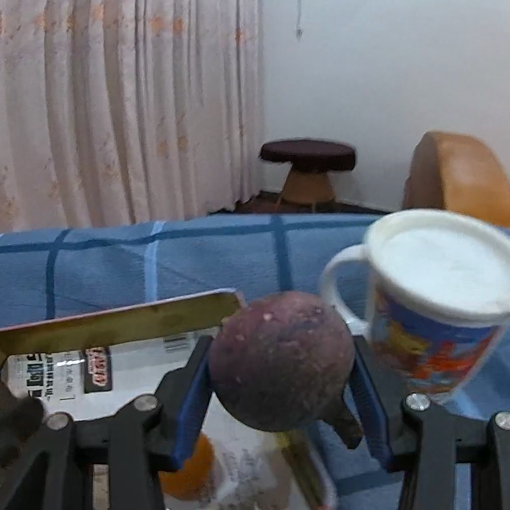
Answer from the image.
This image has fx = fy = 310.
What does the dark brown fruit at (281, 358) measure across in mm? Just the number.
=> 46
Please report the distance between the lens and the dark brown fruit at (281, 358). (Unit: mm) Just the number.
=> 85
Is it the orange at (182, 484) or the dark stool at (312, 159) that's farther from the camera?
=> dark stool
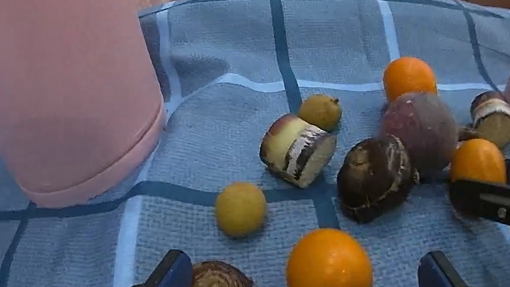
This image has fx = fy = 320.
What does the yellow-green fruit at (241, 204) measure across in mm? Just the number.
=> 25
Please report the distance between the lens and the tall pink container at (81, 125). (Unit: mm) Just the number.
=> 146
